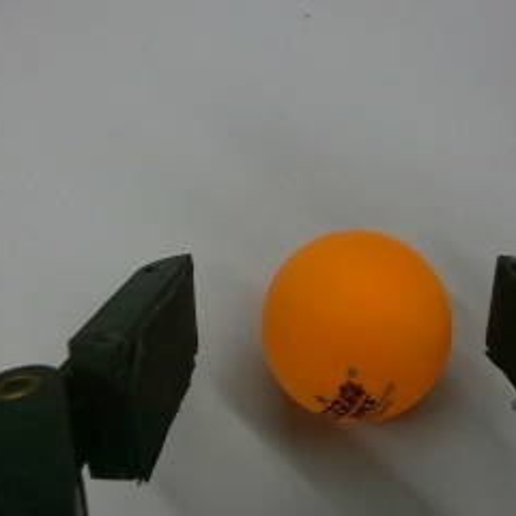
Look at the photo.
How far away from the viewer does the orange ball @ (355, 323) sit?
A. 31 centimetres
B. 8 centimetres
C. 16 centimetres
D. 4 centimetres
B
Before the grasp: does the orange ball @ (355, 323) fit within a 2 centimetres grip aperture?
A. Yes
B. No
B
